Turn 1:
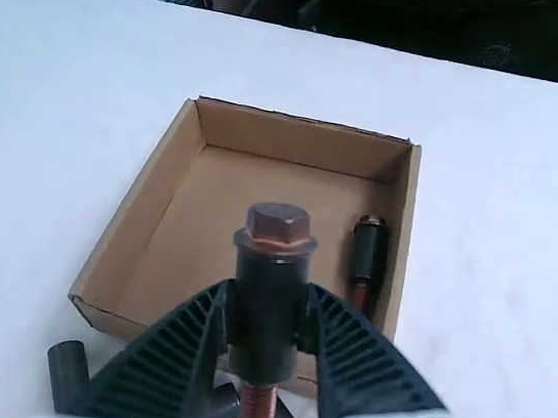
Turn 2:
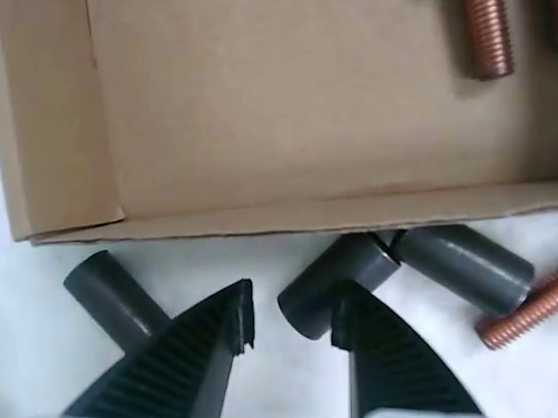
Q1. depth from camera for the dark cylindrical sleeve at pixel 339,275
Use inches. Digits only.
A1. 5.3

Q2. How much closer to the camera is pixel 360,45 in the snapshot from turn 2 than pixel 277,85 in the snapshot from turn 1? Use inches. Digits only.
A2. 10.2

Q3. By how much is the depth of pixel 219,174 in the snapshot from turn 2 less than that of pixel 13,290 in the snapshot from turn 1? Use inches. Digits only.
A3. 5.3

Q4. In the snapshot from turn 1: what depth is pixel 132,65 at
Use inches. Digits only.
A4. 16.4

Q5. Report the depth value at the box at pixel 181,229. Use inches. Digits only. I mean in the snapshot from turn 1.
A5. 11.8

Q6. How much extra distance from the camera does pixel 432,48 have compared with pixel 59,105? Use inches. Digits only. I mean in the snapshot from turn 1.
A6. 12.5

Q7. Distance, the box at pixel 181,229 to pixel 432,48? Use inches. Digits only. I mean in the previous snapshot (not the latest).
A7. 22.1

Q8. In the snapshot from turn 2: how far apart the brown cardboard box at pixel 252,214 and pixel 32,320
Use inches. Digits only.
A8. 4.0

